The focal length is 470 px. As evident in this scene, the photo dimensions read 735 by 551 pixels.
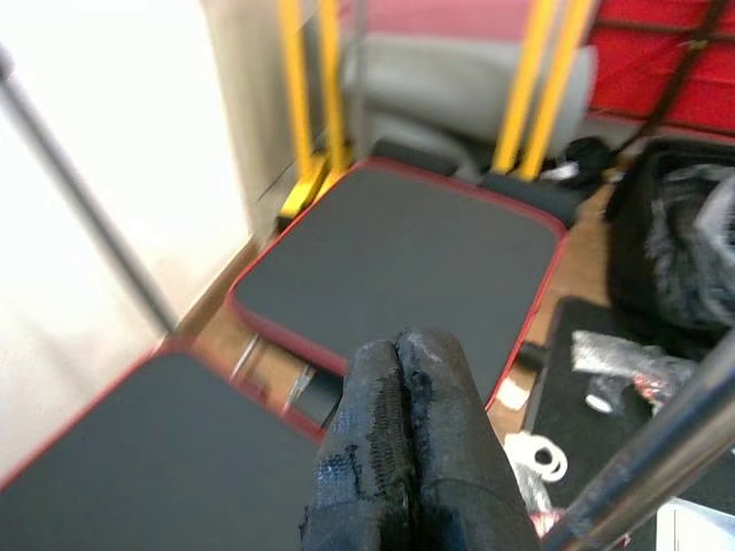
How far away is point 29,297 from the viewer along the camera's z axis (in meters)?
0.628

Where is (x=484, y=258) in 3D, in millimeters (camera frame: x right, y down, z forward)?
(113, -15, 481)

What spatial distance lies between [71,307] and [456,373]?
2.544 ft

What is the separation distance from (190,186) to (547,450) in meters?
0.806

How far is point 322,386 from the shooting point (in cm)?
44.6

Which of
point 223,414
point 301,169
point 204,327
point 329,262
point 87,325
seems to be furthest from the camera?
point 301,169

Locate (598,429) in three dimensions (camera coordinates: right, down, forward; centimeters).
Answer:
(40.7, 28.4, 84.2)

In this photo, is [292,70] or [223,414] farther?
[292,70]

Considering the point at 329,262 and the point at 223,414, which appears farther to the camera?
the point at 329,262

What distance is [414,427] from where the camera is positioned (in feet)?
0.230

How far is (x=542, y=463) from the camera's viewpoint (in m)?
0.798

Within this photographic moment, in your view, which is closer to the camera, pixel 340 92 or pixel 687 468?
pixel 687 468

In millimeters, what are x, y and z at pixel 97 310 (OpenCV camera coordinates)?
(-447, 60, 745)

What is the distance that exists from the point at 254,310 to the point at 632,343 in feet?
2.697

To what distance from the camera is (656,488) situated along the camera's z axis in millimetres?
132

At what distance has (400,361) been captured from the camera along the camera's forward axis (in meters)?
0.085

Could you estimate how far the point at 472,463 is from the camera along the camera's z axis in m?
0.063

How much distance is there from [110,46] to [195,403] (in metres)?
0.537

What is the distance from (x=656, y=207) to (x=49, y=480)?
99.7 centimetres

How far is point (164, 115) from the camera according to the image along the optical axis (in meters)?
0.777

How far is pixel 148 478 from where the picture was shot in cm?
35.0

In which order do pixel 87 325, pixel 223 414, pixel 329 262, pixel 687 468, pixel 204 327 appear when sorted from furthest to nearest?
pixel 204 327, pixel 87 325, pixel 329 262, pixel 223 414, pixel 687 468

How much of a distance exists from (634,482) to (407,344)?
9.8 centimetres
